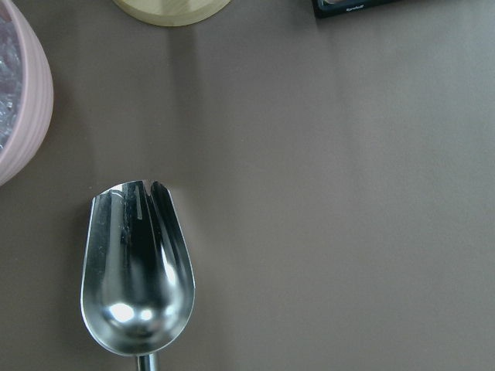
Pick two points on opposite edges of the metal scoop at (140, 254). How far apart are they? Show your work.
Physical span ≈ 14.6 cm
Edge pixels: (131, 355), (148, 182)
Apparent span = √((148 - 131)² + (355 - 182)²) = 174 px
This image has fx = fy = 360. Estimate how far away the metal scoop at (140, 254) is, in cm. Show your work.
Depth = focal length × physical span / apparent span = 360 × 14.6 / 174 = 30.2 cm
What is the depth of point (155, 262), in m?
0.310
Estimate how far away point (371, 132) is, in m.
0.332
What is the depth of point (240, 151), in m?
0.335
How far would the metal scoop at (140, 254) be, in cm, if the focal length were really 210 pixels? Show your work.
Depth = focal length × physical span / apparent span = 210 × 14.6 / 174 = 17.6 cm
